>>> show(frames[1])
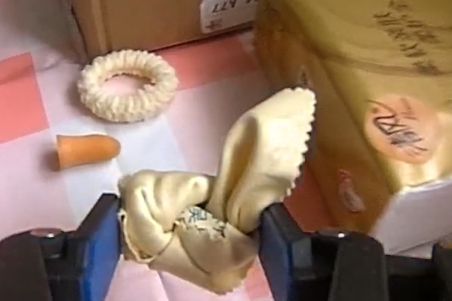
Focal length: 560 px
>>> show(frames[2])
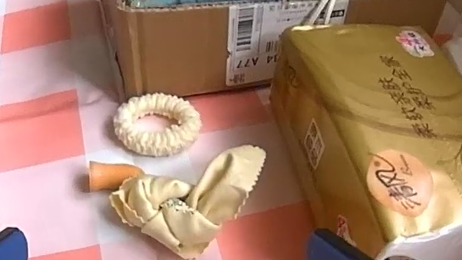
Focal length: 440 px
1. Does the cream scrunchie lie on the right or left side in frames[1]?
left
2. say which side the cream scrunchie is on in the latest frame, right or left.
left
